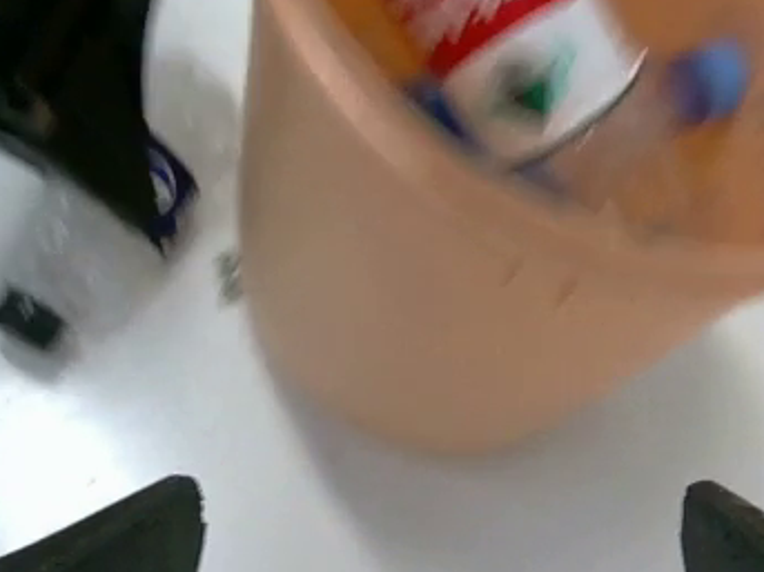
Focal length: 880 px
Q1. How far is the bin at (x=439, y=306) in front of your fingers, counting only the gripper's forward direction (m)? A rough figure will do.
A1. around 0.13 m

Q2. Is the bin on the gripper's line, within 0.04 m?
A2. nope

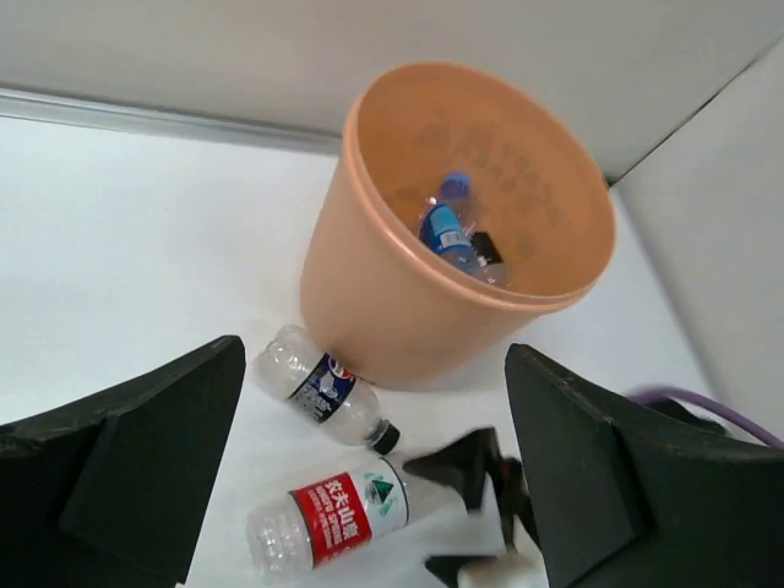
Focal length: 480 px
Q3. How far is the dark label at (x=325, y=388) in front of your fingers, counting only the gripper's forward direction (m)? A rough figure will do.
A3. around 0.13 m

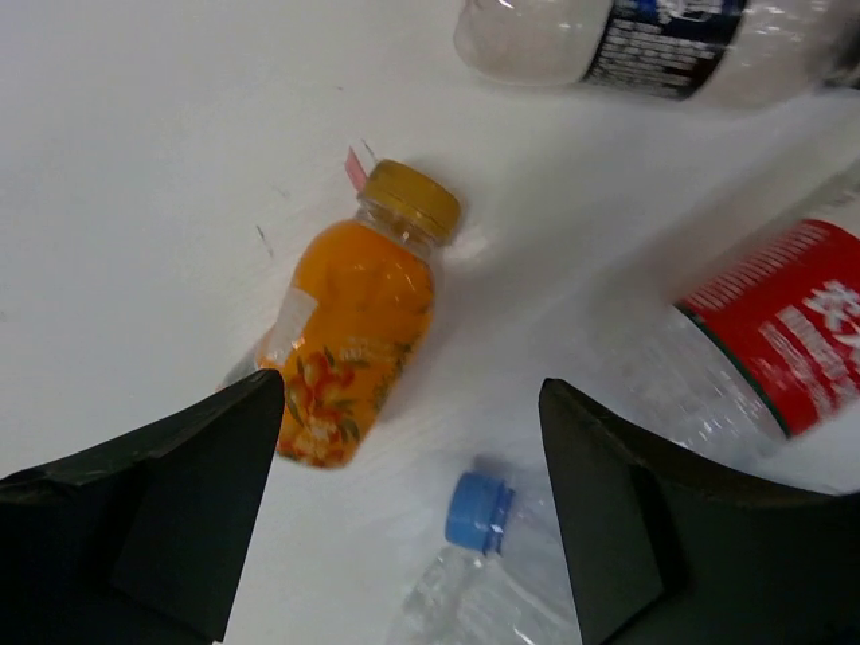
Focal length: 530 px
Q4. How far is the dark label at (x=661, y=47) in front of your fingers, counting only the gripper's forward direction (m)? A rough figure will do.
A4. around 0.09 m

